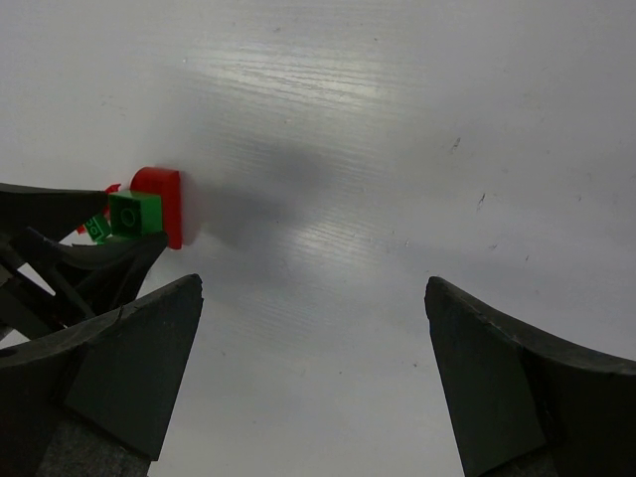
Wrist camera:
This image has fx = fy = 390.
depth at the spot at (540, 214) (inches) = 8.7
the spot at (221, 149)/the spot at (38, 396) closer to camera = spot at (38, 396)
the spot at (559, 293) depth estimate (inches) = 9.0
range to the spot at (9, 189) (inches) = 8.8
